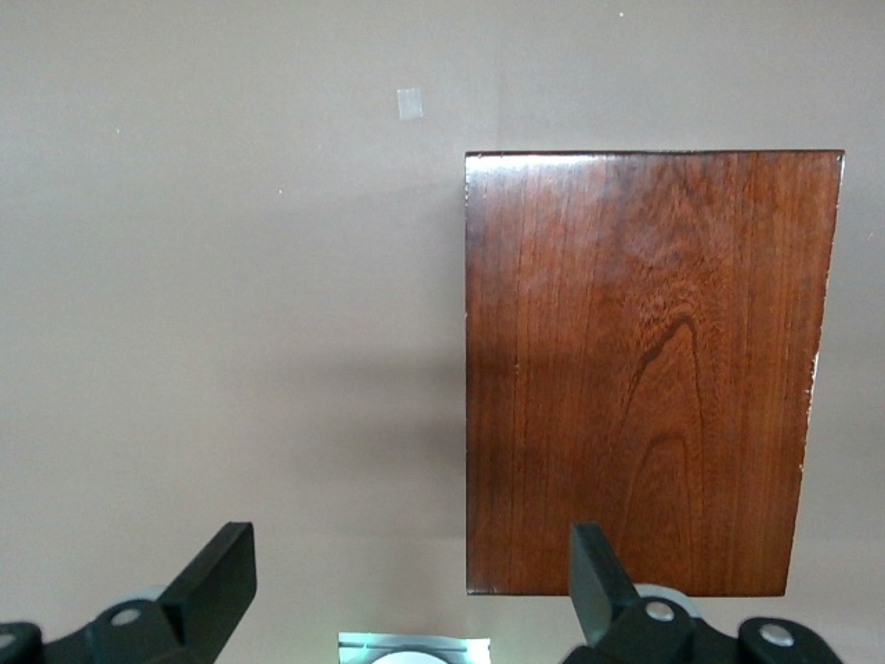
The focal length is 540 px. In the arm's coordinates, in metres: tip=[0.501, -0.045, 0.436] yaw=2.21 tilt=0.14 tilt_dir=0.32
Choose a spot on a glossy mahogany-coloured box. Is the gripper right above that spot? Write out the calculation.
Glossy mahogany-coloured box: pixel (646, 287)
Going straight down, the gripper lands at: (455, 304)
Offset right in the picture: about 0.143 m
Offset up in the picture: about 0.045 m
Picture right, in the arm's axes = (cos(yaw), sin(yaw)) = (cos(2.21), sin(2.21)) = (-0.597, 0.803)
Picture up, in the arm's axes = (-sin(yaw), cos(yaw)) = (-0.803, -0.597)
Move = offset right * picture right + offset up * picture up = 0.143 * (-0.597, 0.803) + 0.045 * (-0.803, -0.597) = (-0.122, 0.088) m
New position = tip + move = (0.501, -0.045) + (-0.122, 0.088) = (0.379, 0.043) m
Distance to move = sqrt((-0.122)^2 + 0.088^2) = 0.150 m
Lined up (within 0.02 m)? 0.150 >= 0.02, so no
